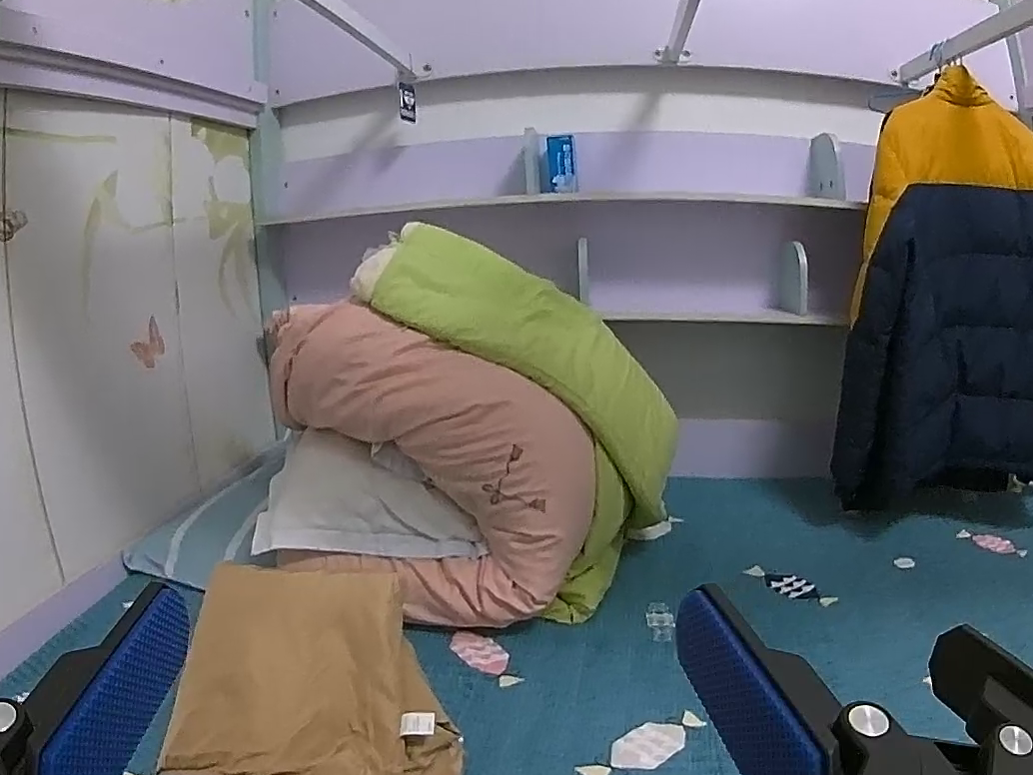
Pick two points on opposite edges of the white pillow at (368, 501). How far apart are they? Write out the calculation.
Actual size ≈ 16.3 cm
Edge pixels: (367, 555), (370, 446)
Size in the image = √((370 - 367)² + (555 - 446)²) = 109 px
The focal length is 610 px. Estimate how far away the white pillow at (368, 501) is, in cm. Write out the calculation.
Distance from the camera = focal length · actual size / size in the image = 610 · 16.3 / 109 = 91.2 cm
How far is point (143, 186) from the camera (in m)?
1.02
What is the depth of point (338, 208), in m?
1.38
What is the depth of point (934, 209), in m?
0.73
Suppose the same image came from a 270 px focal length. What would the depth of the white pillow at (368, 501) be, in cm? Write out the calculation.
Distance from the camera = focal length · actual size / size in the image = 270 · 16.3 / 109 = 40.4 cm
